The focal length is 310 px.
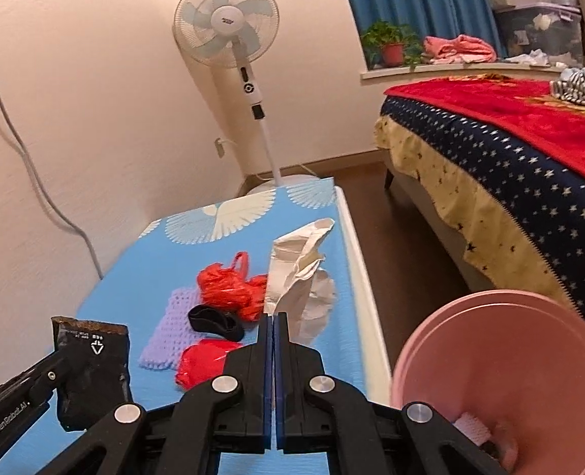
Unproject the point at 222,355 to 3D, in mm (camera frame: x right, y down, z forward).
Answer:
(-68, 116, 286)

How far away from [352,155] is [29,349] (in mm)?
1623

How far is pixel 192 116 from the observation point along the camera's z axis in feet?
3.69

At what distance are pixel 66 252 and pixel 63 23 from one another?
1.691ft

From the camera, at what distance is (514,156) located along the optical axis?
1.125ft

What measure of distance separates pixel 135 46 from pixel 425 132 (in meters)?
0.86

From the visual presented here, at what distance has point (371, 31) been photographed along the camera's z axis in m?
1.49

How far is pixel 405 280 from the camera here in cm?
87.9

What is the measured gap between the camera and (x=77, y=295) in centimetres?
45.0

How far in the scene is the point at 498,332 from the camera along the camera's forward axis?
0.994 feet

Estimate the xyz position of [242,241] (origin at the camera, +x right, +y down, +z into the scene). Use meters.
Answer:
(-0.088, 0.007, 0.542)

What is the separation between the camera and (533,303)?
0.27 m

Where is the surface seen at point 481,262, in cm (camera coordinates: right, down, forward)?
(32.5, 4.0, 46.7)

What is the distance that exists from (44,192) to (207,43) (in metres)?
1.00

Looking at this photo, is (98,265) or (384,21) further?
(384,21)

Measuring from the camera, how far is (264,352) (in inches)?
3.83

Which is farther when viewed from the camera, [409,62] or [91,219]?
[409,62]

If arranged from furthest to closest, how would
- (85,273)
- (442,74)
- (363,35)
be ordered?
1. (363,35)
2. (442,74)
3. (85,273)

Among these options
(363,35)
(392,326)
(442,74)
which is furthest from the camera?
(363,35)

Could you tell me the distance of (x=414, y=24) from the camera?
1720 mm

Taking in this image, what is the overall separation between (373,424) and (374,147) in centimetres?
170.0

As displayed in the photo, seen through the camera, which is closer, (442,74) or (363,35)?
(442,74)

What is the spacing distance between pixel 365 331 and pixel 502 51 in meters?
2.62
